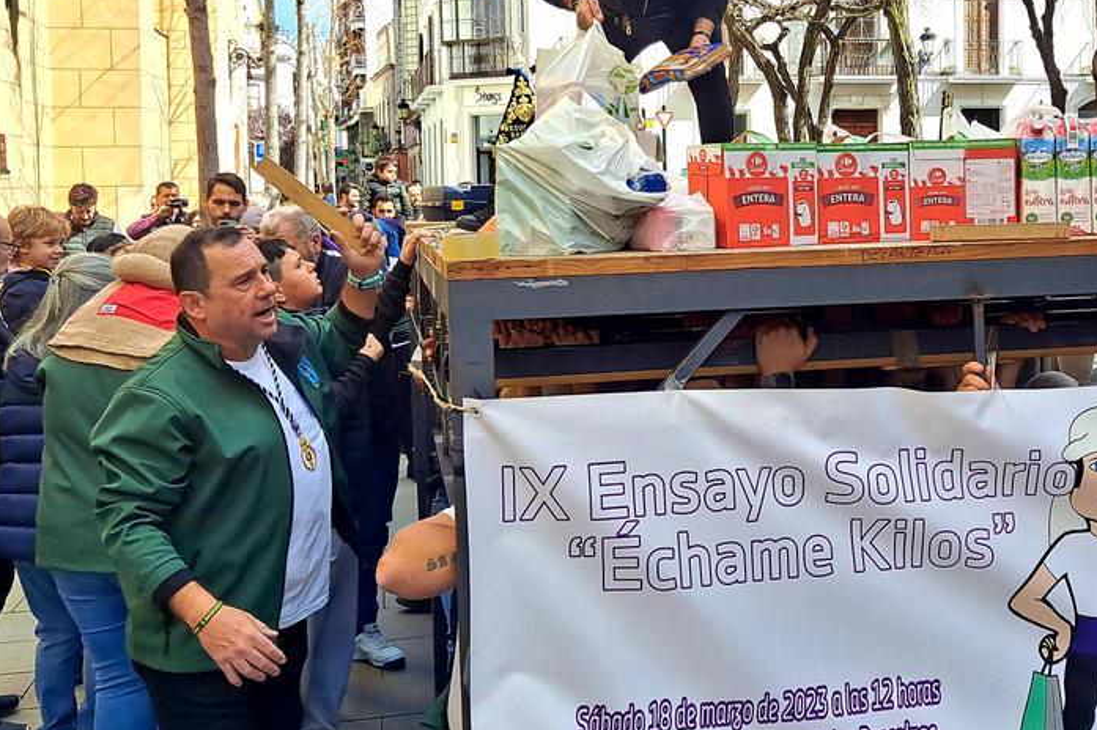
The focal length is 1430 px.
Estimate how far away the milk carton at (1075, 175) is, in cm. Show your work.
Endpoints: (1071, 117), (1074, 234)
Real size ≈ 30.5 cm
Size in pixels = √((1074 − 1071)² + (234 − 117)²) = 117 px
Depth = focal length × real size ÷ size in pixels = 1430 × 30.5 ÷ 117 = 372.8 cm
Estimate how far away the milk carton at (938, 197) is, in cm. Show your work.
Endpoints: (924, 143), (927, 239)
Real size ≈ 24.9 cm
Size in pixels = √((927 − 924)² + (239 − 143)²) = 96 px
Depth = focal length × real size ÷ size in pixels = 1430 × 24.9 ÷ 96 = 370.9 cm
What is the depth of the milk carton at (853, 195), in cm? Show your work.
Endpoints: (848, 145), (850, 243)
Real size ≈ 24.9 cm
Size in pixels = √((850 − 848)² + (243 − 145)²) = 98 px
Depth = focal length × real size ÷ size in pixels = 1430 × 24.9 ÷ 98 = 363.3 cm
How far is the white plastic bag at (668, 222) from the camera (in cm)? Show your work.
Endpoints: (632, 233), (716, 233)
Real size ≈ 20.6 cm
Size in pixels = 716 − 632 = 84 px
Depth = focal length × real size ÷ size in pixels = 1430 × 20.6 ÷ 84 = 350.7 cm
